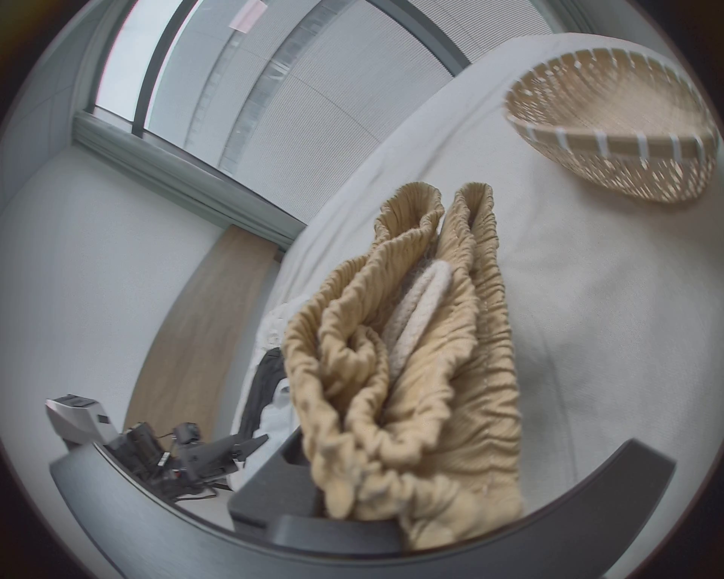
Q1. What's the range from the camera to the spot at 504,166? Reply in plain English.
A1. I'd estimate 19.9 cm.

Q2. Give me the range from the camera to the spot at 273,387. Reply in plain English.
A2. Roughly 42.4 cm.

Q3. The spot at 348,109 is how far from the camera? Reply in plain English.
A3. It's 81.3 cm away.

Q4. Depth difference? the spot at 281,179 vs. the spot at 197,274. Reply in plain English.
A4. That's about 20.1 cm.

